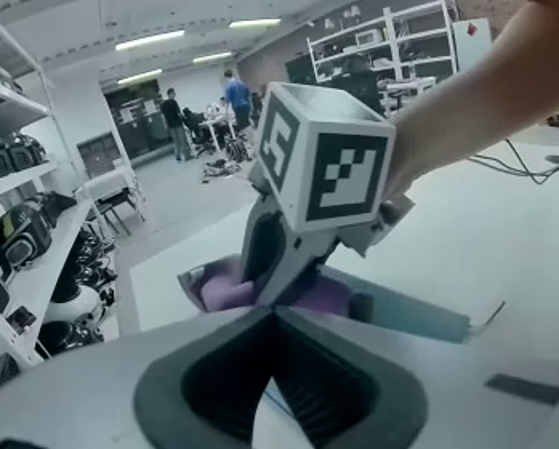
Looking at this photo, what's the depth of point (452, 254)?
About 10 inches from the camera.
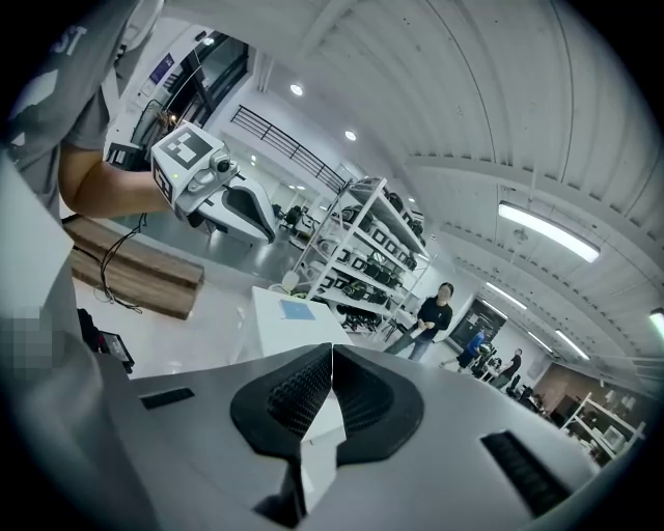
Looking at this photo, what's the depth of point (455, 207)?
About 90 inches from the camera.
